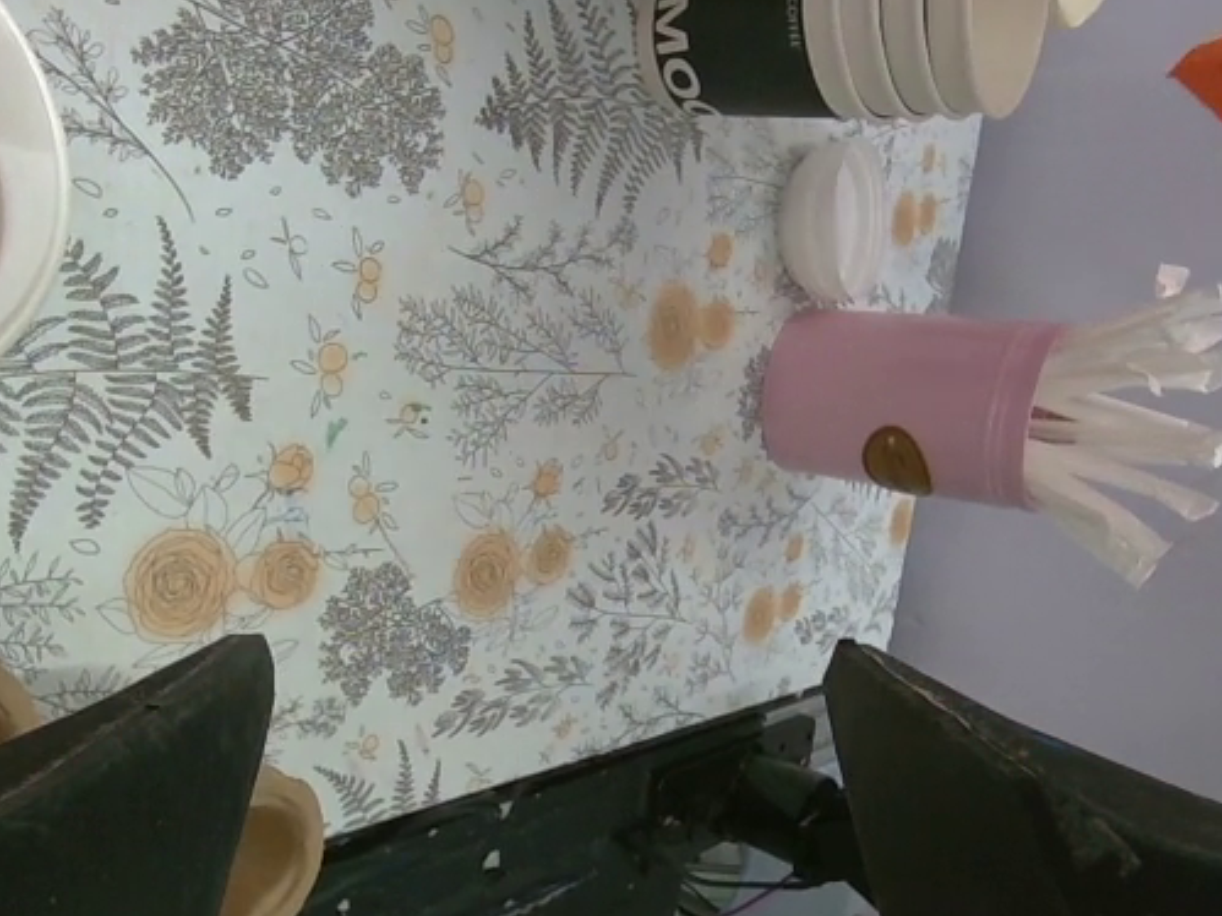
If fog creeps into the image from the bottom edge, which of the white lid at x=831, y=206 or the cup is swallowed first? -> The cup
Which side should I shove the cup from, right or left, so it slides out of the frame across the more distant side edge? -> Right
After a left-right mirror of this image, would the white lid sit in the left or right half? -> Left
In top-left-origin pixel coordinates, is the y of the cup minus the y of the white lid negative or positive? -> Positive
